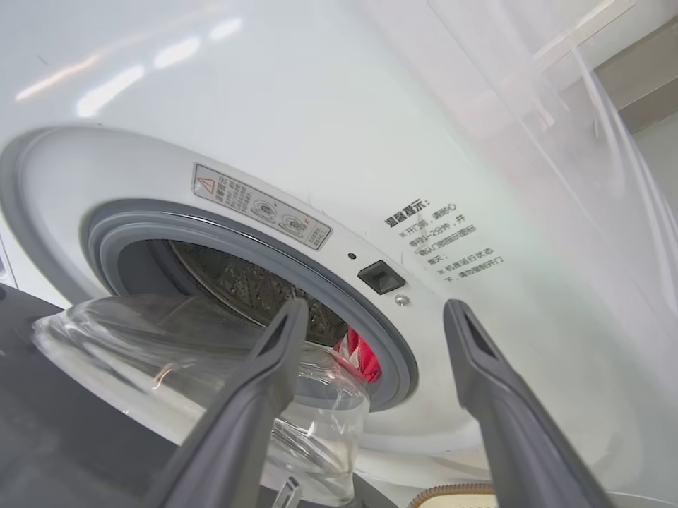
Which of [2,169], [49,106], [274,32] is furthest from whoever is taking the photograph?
[2,169]

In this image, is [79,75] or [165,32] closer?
[165,32]

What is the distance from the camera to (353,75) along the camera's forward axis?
0.106m

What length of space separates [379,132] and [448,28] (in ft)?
0.176

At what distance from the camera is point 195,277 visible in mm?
463

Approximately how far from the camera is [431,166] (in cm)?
11.9

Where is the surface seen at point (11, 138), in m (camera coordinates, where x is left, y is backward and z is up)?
(0.192, -0.206, 0.068)

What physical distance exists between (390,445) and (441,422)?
12.3 centimetres

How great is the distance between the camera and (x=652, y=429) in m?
0.188

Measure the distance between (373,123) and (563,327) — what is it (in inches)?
4.98

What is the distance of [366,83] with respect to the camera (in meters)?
0.107

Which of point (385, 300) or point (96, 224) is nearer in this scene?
point (385, 300)

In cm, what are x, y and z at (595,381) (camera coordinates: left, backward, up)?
(-13.8, -17.3, -6.9)

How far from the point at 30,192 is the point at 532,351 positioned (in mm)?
377

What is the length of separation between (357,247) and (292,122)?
3.29 inches

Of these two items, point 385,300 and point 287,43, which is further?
point 385,300

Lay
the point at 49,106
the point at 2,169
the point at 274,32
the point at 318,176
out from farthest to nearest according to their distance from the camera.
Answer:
the point at 2,169
the point at 49,106
the point at 318,176
the point at 274,32

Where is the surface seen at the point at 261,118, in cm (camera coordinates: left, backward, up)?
(2.9, -13.1, 5.1)

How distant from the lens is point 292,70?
0.369 feet

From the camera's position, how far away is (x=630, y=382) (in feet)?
0.536

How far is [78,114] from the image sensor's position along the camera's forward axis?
167 millimetres

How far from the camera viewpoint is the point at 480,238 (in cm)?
13.3

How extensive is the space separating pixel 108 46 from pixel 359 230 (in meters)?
0.121
